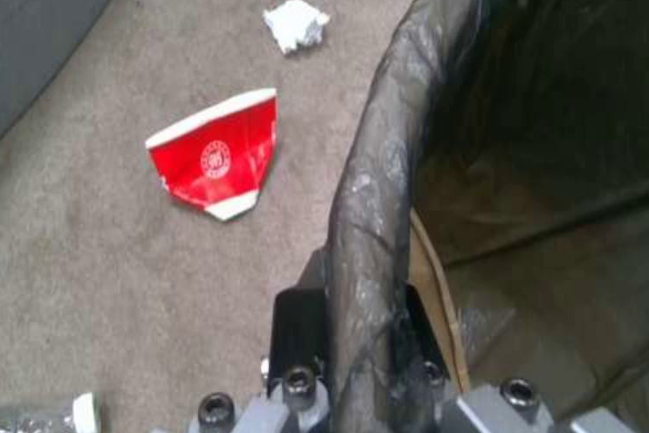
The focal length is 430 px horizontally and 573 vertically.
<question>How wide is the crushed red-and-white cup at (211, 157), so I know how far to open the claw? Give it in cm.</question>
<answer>about 14.4 cm</answer>
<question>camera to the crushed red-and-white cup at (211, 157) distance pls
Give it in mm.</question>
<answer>about 519 mm</answer>
